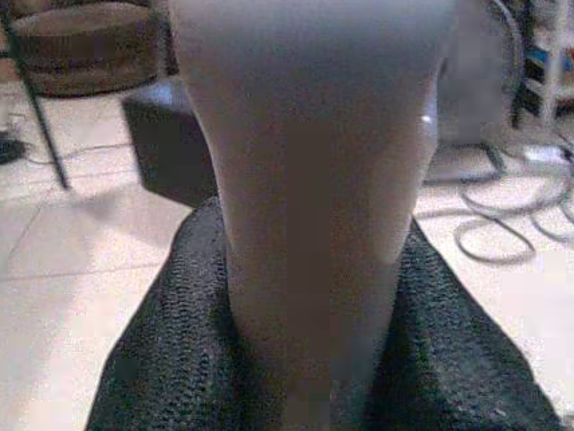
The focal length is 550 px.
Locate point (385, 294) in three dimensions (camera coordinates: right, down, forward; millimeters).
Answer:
(11, 9, 61)

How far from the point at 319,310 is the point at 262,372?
1.1 centimetres

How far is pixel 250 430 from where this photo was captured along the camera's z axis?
0.069 metres

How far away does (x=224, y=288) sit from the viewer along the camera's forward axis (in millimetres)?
67

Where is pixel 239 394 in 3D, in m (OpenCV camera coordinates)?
(-0.005, 0.019, 0.060)

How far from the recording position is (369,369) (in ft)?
0.213

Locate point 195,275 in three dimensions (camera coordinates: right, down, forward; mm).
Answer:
(-12, 8, 69)

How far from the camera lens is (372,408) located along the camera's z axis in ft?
0.234

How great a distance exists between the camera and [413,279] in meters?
0.072

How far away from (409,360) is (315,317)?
15 mm

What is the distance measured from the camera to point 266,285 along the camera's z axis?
0.195ft

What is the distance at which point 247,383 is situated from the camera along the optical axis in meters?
0.063

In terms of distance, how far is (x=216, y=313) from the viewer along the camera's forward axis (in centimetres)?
6.4

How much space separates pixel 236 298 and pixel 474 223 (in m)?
1.238

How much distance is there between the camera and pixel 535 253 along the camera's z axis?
1133mm
